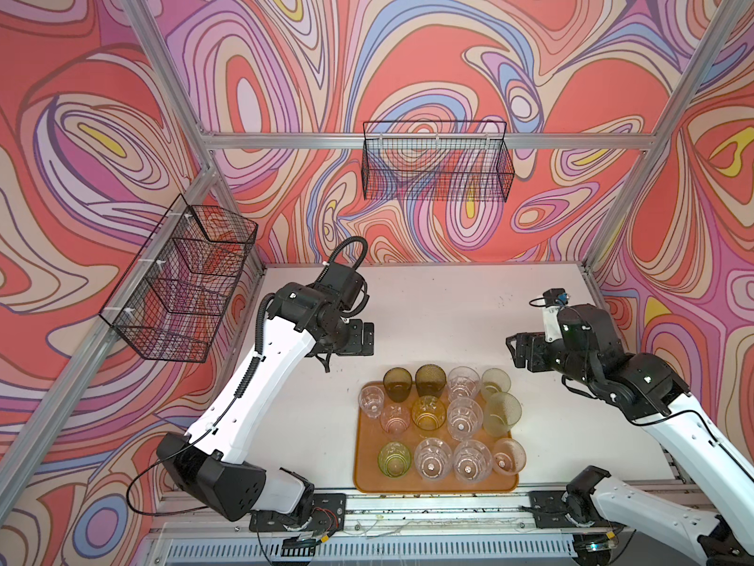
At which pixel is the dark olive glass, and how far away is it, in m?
(430, 379), 0.907 m
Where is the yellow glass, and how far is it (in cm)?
(429, 413), 87.9 cm
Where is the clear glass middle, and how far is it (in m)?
(462, 379), 0.905 m
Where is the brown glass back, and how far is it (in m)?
(398, 383), 0.903 m
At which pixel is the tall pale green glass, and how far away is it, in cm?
(502, 412), 87.6 cm
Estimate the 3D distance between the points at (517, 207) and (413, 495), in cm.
87.0
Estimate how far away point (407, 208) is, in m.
1.105
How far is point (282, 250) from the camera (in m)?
1.222
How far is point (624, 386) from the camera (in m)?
0.455
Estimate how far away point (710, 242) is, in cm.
76.3
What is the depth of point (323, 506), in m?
0.751
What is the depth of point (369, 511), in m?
0.765
